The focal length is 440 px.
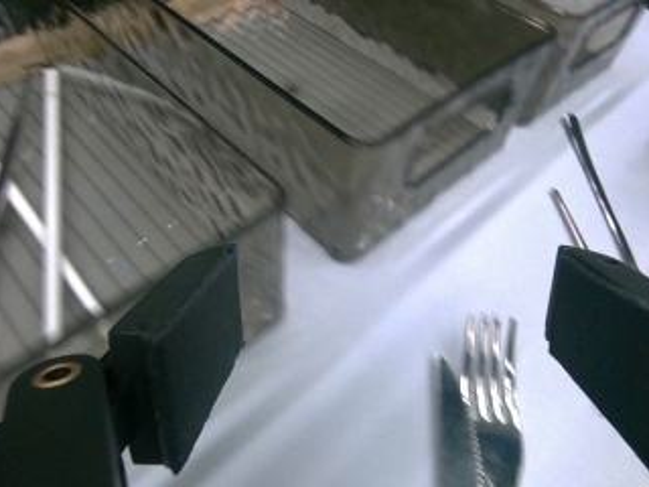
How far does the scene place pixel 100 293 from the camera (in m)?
0.203

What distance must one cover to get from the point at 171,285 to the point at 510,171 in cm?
24.2

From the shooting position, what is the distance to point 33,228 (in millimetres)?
222

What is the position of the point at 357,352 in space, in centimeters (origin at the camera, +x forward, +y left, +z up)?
(19.3, -1.5, -4.8)

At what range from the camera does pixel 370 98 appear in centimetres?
30.3

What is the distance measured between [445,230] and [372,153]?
0.094 meters

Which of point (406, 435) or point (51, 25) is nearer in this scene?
point (406, 435)

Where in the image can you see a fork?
(493, 374)

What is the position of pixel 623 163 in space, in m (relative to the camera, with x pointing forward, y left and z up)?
(0.281, -0.201, 0.054)

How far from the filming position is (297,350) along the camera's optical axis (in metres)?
0.192

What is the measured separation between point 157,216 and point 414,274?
13.4 cm

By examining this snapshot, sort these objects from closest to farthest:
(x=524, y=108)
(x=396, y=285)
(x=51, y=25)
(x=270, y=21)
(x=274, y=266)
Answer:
(x=274, y=266), (x=396, y=285), (x=51, y=25), (x=524, y=108), (x=270, y=21)

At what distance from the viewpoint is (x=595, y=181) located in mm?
267

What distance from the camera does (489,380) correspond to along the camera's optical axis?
0.187 m

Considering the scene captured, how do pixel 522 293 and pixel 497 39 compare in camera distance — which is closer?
pixel 522 293

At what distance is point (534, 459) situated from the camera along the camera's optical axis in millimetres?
169

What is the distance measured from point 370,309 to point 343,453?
64 mm

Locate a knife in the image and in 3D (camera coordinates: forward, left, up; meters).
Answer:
[457, 435], at (0.169, -0.052, -0.075)

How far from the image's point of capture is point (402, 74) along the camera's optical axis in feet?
1.056
